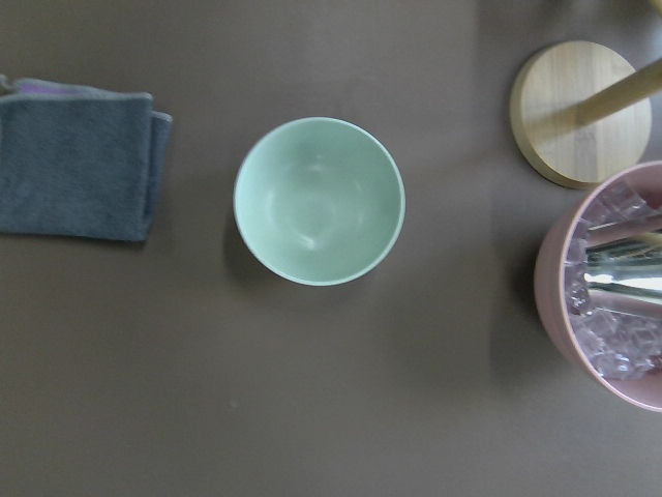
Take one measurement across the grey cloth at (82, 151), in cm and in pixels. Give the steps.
Actual span ~ 12.4 cm
Edges: (77, 235), (87, 87)
Span in the image = sqrt((87 - 77)**2 + (235 - 87)**2) = 148 px
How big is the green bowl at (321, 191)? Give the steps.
Actual span ~ 13.3 cm
Edges: (234, 201), (403, 201)
Span in the image = 403 - 234 = 169 px
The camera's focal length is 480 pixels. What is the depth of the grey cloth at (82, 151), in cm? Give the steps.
Depth = focal length * actual span / span in the image = 480 * 12.4 / 148 = 40.2 cm
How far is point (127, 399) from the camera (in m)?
0.392
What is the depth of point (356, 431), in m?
0.418
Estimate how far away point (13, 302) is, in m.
0.386
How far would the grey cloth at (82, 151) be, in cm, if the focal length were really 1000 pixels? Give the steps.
Depth = focal length * actual span / span in the image = 1000 * 12.4 / 148 = 83.8 cm
